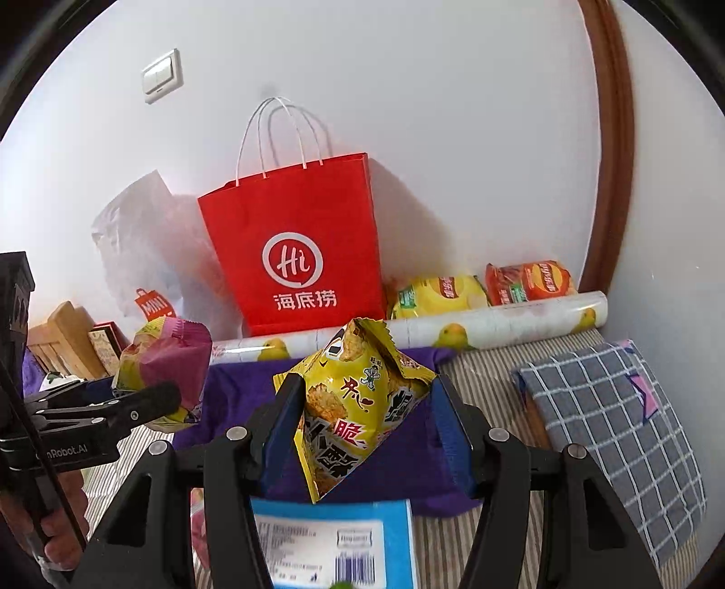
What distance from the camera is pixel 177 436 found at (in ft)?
0.867

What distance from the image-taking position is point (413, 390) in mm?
110

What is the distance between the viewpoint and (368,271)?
1.213ft

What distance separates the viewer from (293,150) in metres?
0.368

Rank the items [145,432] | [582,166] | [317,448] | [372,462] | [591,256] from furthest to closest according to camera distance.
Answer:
[591,256] > [582,166] > [145,432] > [372,462] > [317,448]

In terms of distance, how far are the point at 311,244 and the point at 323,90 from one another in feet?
0.785

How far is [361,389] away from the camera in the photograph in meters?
0.101

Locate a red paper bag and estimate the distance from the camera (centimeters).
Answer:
(299, 245), 34.3 centimeters

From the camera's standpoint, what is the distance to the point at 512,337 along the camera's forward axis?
0.364 meters

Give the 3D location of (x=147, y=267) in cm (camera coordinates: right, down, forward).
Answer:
(-32.8, -6.1, 31.5)

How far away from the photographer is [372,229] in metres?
0.338

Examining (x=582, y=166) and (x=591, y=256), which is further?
(x=591, y=256)

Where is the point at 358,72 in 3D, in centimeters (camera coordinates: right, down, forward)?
(-1.4, -34.1, 29.6)

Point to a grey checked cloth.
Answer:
[612,417]

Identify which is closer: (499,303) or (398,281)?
(499,303)

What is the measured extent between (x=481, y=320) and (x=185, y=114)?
1.880 feet

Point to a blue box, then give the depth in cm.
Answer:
(335, 539), 16.1 cm

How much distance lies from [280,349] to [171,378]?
23.2 centimetres

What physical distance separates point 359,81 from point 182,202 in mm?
359

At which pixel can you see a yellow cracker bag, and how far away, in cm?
(358, 408), 10.0 cm

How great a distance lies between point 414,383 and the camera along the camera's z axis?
110 millimetres
